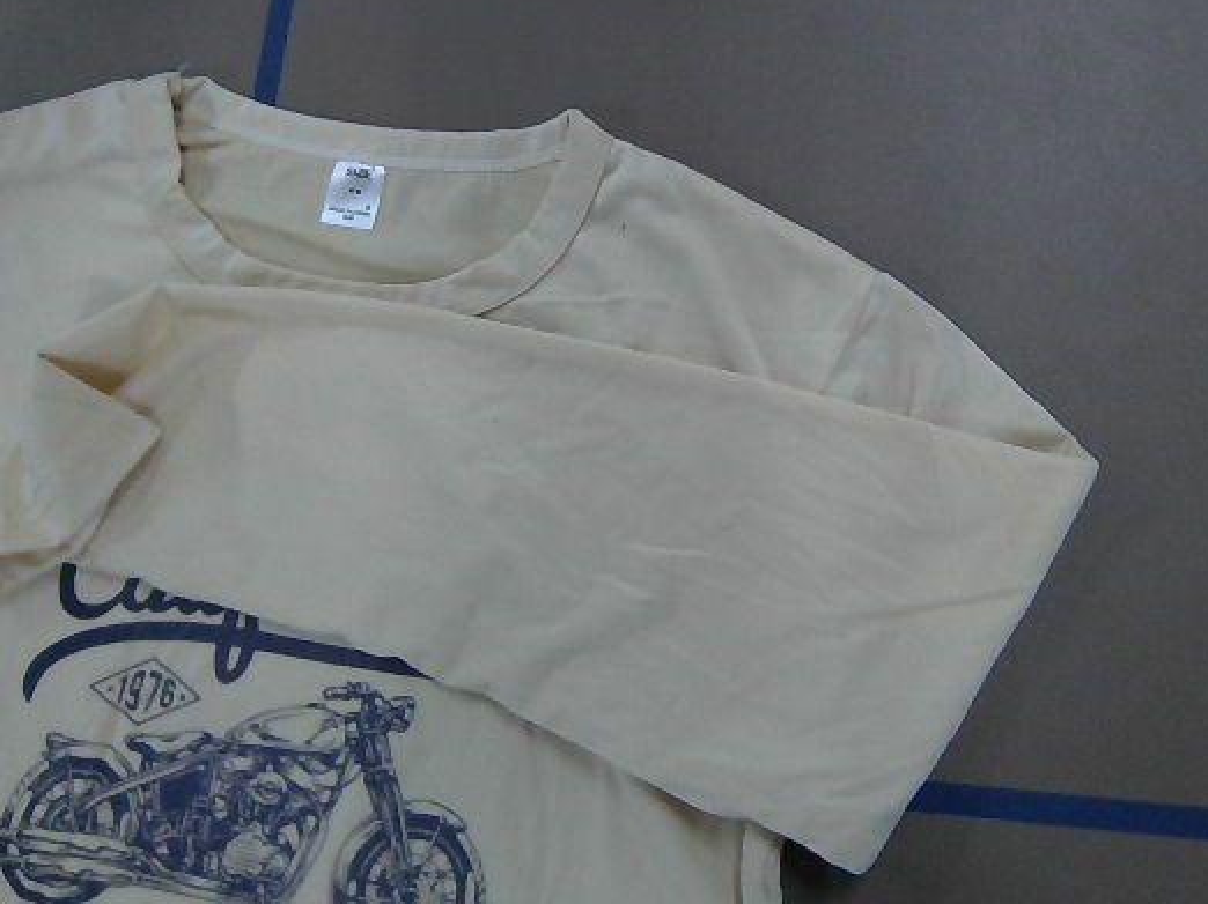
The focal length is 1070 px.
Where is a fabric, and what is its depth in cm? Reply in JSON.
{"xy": [723, 516], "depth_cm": 37.0}
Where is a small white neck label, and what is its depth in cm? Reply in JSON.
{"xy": [352, 199], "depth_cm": 41.1}
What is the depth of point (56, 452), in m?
0.387
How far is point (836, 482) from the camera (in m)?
0.366
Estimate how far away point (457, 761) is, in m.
0.362
